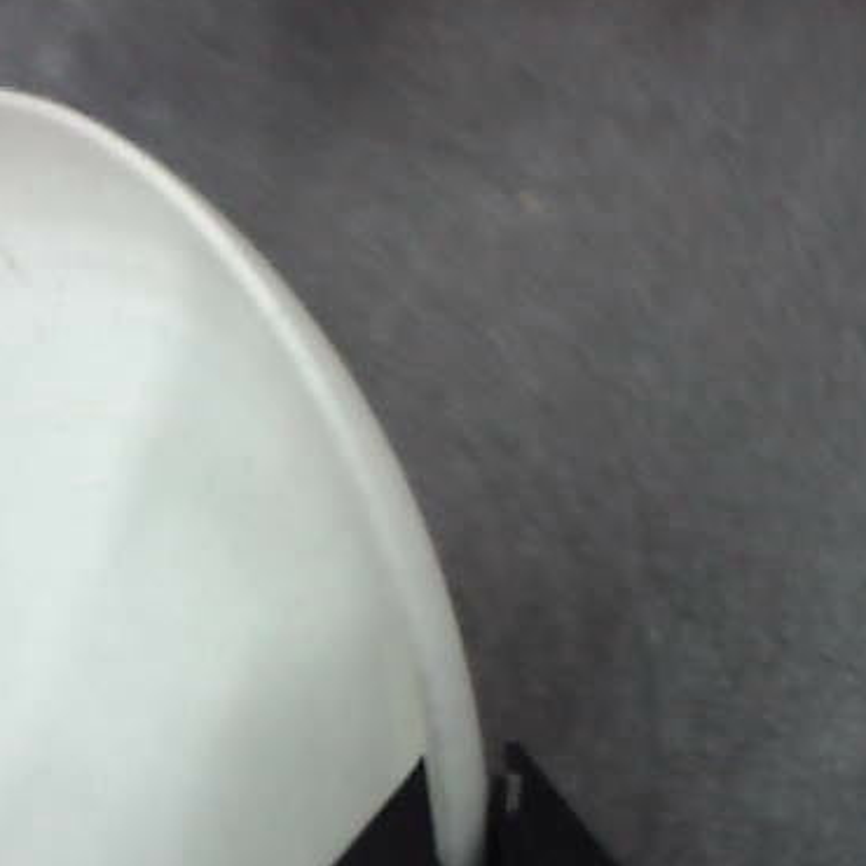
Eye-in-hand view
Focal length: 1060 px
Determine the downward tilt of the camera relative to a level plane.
64°
